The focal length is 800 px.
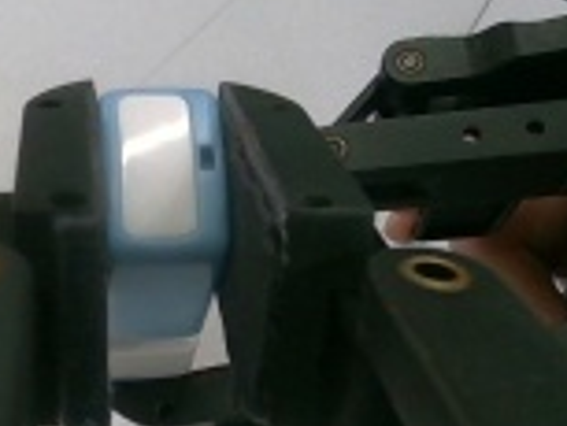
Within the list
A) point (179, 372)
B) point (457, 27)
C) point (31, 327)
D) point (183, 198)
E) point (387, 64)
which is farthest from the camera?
point (457, 27)

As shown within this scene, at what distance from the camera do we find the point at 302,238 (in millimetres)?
86

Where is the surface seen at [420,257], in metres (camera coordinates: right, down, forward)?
(0.013, 0.005, 0.086)

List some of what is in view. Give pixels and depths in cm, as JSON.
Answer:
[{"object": "small blue-and-white block", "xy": [161, 220], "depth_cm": 10.0}]

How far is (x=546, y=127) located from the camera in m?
0.148

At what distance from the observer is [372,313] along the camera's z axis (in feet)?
0.267

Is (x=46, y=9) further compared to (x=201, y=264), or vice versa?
(x=46, y=9)

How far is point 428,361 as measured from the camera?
0.232ft

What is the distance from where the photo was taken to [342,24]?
378 millimetres

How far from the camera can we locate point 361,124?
0.483 feet

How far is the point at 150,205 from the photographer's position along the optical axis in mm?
100

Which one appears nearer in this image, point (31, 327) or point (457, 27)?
point (31, 327)

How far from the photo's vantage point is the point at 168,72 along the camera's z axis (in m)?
0.307

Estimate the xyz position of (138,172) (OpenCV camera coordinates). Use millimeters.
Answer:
(-19, -5, 102)

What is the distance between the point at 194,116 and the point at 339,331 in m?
0.035

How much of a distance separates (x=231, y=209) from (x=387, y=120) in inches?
2.07

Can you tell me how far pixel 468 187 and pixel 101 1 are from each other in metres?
0.219

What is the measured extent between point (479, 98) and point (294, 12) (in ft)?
0.746
